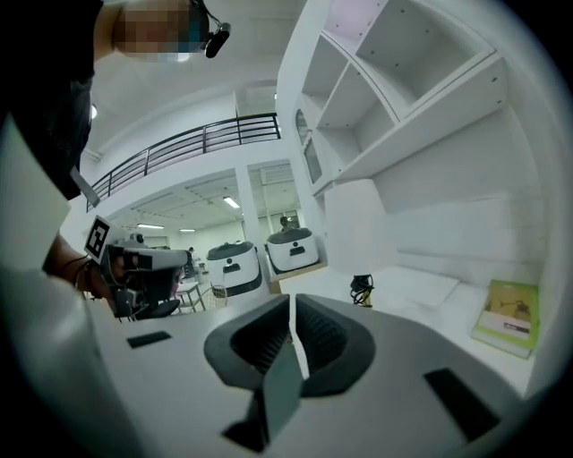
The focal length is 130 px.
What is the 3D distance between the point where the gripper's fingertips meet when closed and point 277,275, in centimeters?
124.0

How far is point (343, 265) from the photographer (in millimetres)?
246

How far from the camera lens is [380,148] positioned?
338 millimetres

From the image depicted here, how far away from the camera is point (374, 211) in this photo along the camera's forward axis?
223 mm

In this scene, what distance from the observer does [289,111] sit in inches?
65.83

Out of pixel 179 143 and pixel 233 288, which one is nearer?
pixel 233 288

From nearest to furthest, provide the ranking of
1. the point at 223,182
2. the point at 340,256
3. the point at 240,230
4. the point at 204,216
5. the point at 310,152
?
the point at 340,256 → the point at 310,152 → the point at 223,182 → the point at 204,216 → the point at 240,230

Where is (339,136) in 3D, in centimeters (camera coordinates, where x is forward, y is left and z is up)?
(65.1, -28.7, 50.8)

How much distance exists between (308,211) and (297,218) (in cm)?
276.1

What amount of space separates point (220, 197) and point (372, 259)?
13.802 ft

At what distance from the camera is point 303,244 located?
4.744 feet

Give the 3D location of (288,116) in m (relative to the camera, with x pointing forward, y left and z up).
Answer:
(1.760, 0.000, 1.712)

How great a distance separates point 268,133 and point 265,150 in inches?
23.96

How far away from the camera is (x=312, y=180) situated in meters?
0.86

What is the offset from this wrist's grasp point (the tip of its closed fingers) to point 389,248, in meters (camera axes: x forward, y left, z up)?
(0.112, -0.196, 0.012)

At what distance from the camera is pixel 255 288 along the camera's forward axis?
1.32 meters

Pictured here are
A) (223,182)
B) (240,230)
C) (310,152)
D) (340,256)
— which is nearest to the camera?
(340,256)

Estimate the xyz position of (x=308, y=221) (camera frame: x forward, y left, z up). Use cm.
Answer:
(204.1, -30.1, 7.9)

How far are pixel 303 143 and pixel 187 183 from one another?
8.477ft

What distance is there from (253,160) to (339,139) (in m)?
2.01

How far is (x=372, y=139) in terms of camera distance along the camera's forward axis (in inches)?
22.36

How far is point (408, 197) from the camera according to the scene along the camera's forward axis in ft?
1.56

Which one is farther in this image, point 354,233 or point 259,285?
point 259,285

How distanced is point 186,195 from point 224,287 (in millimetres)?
3264

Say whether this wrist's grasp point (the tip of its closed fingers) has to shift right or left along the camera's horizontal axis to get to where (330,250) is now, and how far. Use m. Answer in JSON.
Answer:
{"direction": "right", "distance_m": 0.097}

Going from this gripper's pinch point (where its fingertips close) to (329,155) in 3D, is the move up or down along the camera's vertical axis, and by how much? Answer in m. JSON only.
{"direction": "up", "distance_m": 0.420}

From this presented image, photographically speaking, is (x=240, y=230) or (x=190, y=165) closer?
(x=190, y=165)
